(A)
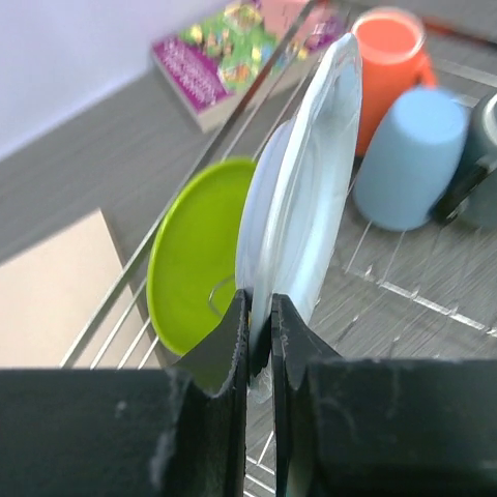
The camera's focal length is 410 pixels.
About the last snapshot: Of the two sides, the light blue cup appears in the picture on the right.
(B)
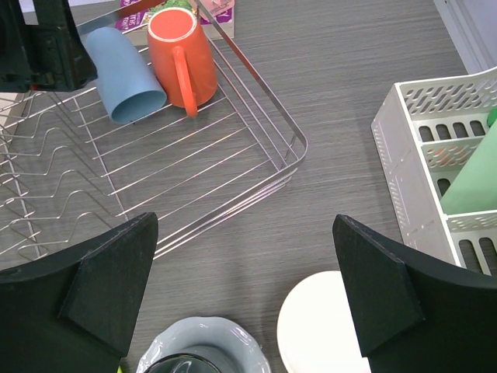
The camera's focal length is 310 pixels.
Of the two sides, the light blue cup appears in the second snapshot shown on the left.
